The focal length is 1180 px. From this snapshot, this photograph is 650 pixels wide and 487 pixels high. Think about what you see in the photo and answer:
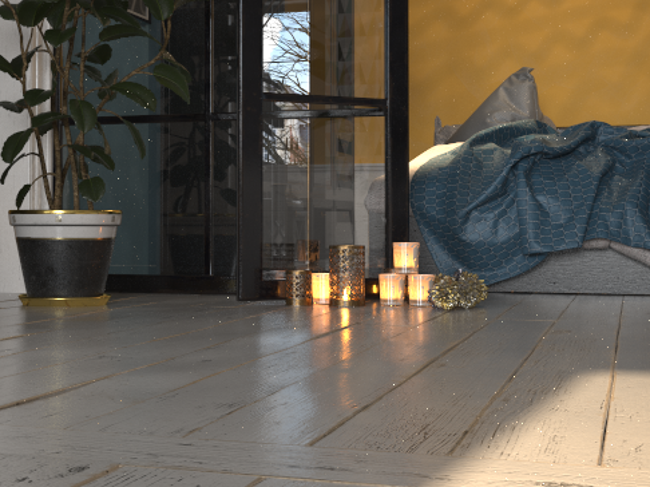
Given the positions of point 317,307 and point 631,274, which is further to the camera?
point 631,274

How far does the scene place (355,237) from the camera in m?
3.94

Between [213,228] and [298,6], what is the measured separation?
88 centimetres

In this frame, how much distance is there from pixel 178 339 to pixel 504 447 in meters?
1.32

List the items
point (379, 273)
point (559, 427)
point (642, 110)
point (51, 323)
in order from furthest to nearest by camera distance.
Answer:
point (642, 110) > point (379, 273) > point (51, 323) > point (559, 427)

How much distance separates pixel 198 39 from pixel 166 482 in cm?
322

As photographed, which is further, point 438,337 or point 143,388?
point 438,337

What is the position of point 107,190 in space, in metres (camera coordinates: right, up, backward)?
(-0.80, 0.19, -4.32)

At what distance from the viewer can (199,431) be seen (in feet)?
4.74

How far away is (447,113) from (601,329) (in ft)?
12.6

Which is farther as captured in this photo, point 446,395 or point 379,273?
point 379,273

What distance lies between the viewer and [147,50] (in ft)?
14.0

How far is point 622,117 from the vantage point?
21.2ft

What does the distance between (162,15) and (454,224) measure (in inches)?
51.9

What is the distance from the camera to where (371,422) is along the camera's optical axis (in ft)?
5.08

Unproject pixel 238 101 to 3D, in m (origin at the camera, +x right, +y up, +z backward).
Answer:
(-0.27, 0.45, -3.71)

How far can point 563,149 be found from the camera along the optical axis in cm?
443

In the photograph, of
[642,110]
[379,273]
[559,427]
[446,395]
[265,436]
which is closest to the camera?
[265,436]

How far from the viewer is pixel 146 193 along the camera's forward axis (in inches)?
168

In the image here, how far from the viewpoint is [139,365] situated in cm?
211

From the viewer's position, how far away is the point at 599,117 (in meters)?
6.48

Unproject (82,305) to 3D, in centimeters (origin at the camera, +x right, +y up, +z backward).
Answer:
(-74, -19, -356)

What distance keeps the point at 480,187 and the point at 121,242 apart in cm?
134
